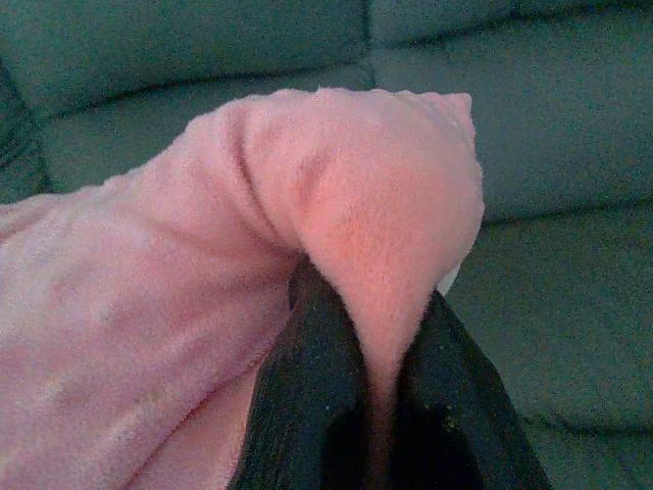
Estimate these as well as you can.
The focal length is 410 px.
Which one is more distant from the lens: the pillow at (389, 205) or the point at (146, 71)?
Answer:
the point at (146, 71)
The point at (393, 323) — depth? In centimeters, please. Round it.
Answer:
6cm
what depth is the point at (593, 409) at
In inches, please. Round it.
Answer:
15in
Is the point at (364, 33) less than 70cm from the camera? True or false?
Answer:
true
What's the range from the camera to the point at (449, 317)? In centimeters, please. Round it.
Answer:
7cm
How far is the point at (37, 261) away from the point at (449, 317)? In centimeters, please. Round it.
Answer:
10cm
